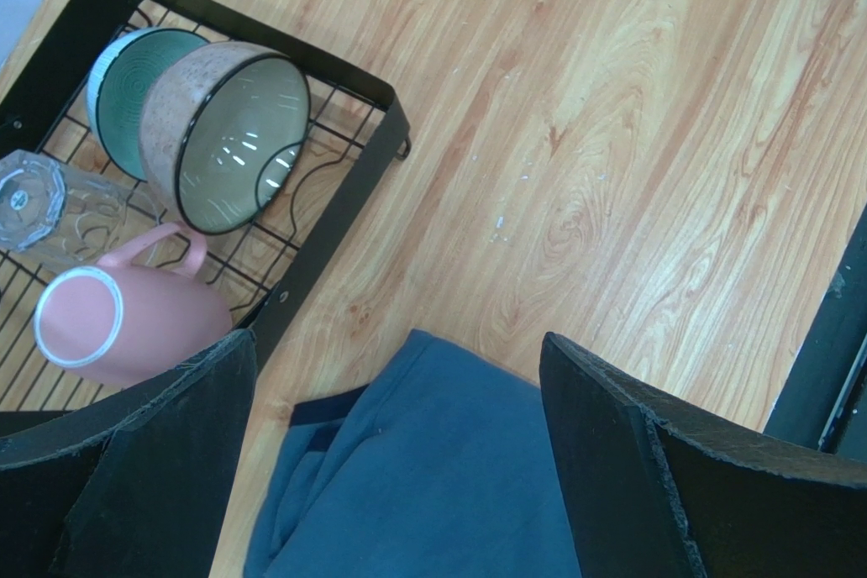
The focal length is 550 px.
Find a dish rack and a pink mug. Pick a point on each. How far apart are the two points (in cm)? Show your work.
Dish rack: pixel (9, 391), depth ≈ 44.4 cm
Pink mug: pixel (128, 316), depth ≈ 30.5 cm
Offset across the image ≈ 18.4 cm
Depth offset = 44.4 − 30.5 = 13.9 cm
Straight-line distance = √(offset across the image² + depth offset²) = √(18.4² + 13.9²) = 23.1 cm
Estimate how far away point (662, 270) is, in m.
0.373
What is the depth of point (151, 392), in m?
0.098
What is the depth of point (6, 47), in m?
0.511
